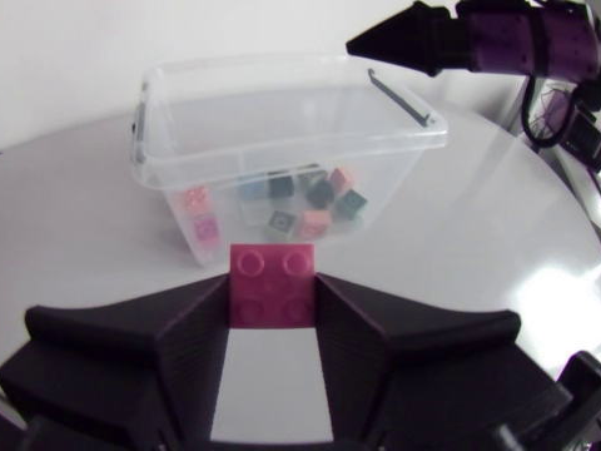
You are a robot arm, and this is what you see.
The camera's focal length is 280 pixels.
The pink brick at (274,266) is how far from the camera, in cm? Depth: 10.3 cm.
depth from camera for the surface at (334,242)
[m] Depth: 0.360 m.
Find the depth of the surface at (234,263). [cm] Around 10.1 cm.
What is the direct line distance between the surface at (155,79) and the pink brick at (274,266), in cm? ~26.0 cm
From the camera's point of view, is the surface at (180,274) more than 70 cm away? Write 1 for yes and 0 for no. 0
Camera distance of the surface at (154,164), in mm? About 154 mm from the camera.
